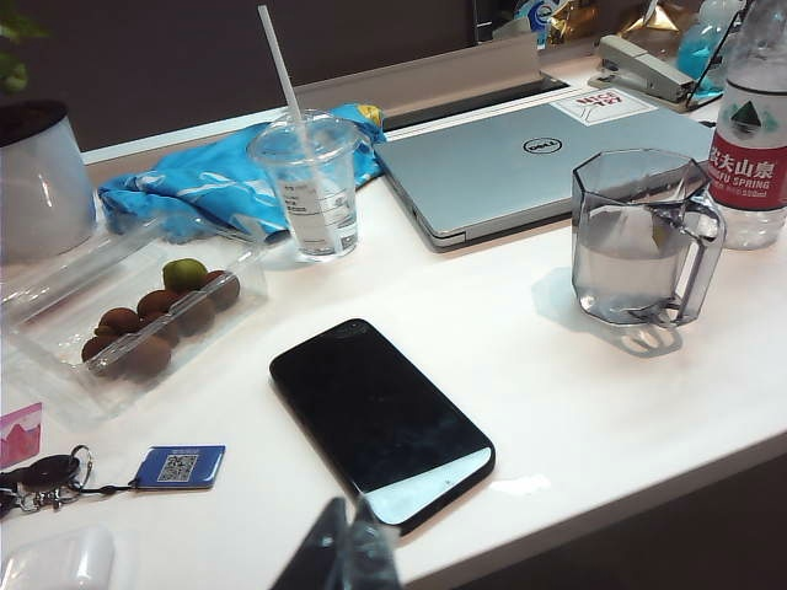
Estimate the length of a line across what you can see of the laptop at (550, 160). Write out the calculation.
Physical size ≈ 32.9 cm
Edges: (402, 198), (700, 123)
Size in pixels = √((700 − 402)² + (198 − 123)²) = 307 px
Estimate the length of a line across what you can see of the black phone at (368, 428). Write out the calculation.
Physical size ≈ 8.2 cm
Edges: (332, 465), (422, 375)
Size in pixels = √((422 − 332)² + (465 − 375)²) = 127 px
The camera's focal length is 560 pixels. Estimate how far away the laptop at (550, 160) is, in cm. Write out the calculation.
Distance = focal length × physical size / size in pixels = 560 × 32.9 / 307 = 60.0 cm
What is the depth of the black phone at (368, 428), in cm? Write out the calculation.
Distance = focal length × physical size / size in pixels = 560 × 8.2 / 127 = 36.2 cm
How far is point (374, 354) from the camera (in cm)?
39.0
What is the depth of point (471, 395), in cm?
36.4
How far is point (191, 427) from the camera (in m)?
0.372
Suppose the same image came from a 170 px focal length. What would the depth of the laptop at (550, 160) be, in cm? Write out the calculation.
Distance = focal length × physical size / size in pixels = 170 × 32.9 / 307 = 18.2 cm
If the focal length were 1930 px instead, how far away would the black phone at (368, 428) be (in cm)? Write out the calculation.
Distance = focal length × physical size / size in pixels = 1930 × 8.2 / 127 = 124.6 cm
